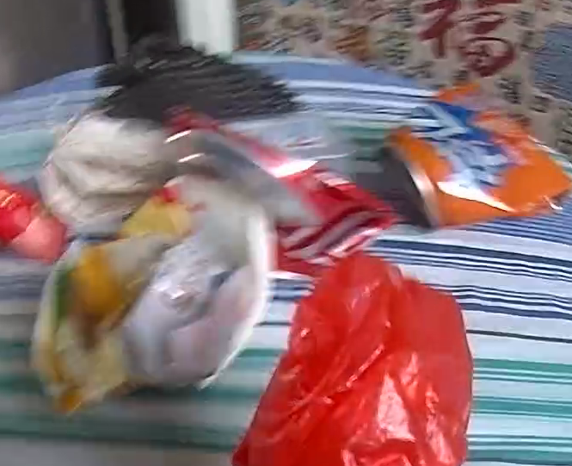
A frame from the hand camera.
Which is closest to the camera between the spot at <218, 12> and the spot at <170, 370>?
Of the spot at <218, 12> and the spot at <170, 370>, the one in front from the camera's view is the spot at <170, 370>.
How much deeper does the spot at <466, 200> sit in the image than the spot at <539, 413> (inches)?
The range offset of the spot at <466, 200> beyond the spot at <539, 413> is 2.2 in.
Depth reading at the spot at <429, 406> (inches)?
Along the camera's viewing axis, the spot at <429, 406> is 3.6 in out.
The spot at <413, 40> or the spot at <434, 202>: which one is farther away from the camera?
Depth comparison of the spot at <413, 40> and the spot at <434, 202>: the farther is the spot at <413, 40>.
